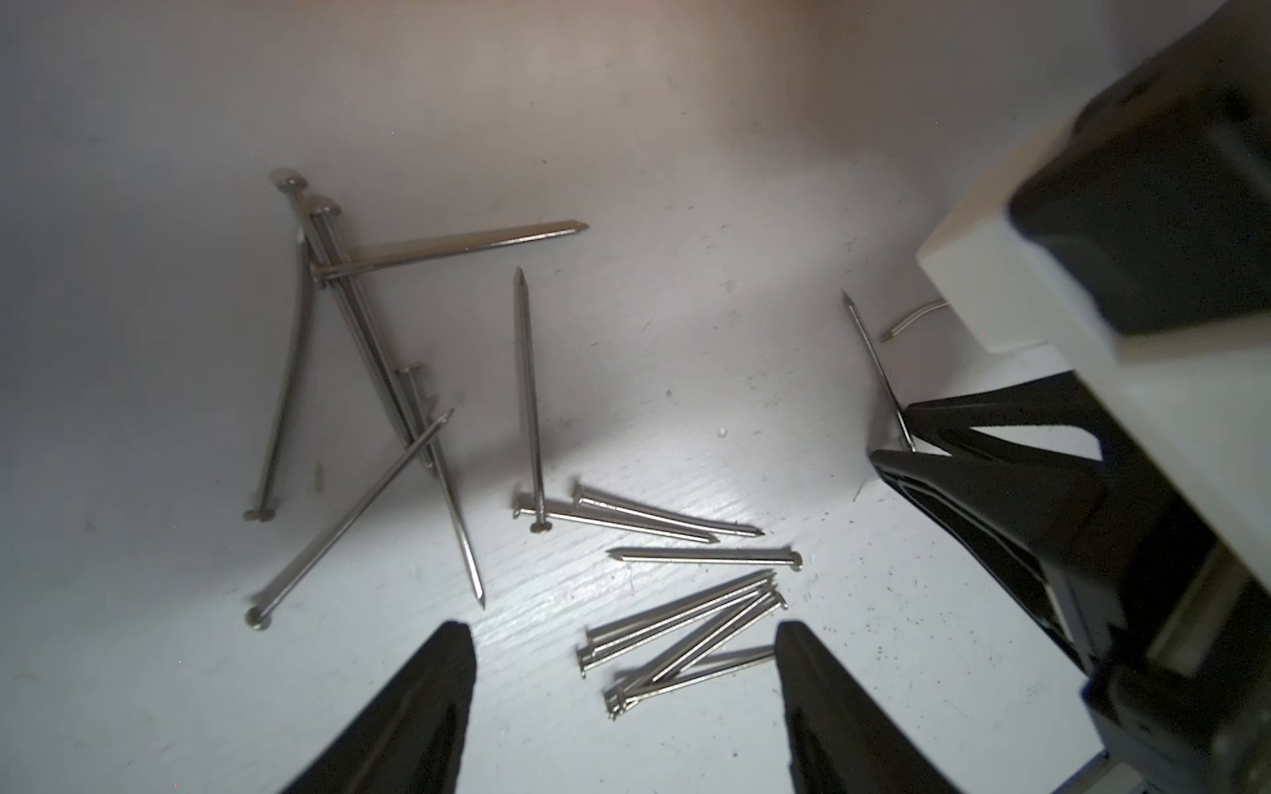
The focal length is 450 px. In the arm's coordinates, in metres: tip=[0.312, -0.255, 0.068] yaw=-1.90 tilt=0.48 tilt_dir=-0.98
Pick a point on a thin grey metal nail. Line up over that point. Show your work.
Thin grey metal nail: pixel (589, 497)
Going straight down, the gripper lands at: (579, 537)
Gap right in the picture ~ 0.003 m
Gap up in the picture ~ 0.014 m
Picture right, in the arm's axes = (cos(yaw), sin(yaw)) = (cos(-1.90), sin(-1.90)) = (-0.323, -0.946)
Picture up, in the arm's axes = (-sin(yaw), cos(yaw)) = (0.946, -0.323)
Move = gap right * picture right + gap up * picture up = 0.003 * (-0.323, -0.946) + 0.014 * (0.946, -0.323) = (0.012, -0.007) m
New position = tip + move = (0.312, -0.255) + (0.012, -0.007) = (0.324, -0.262) m
Length of the move = sqrt(0.012**2 + (-0.007)**2) = 0.014 m
Already lined up (within 0.02 m)? 0.014 < 0.02, so yes
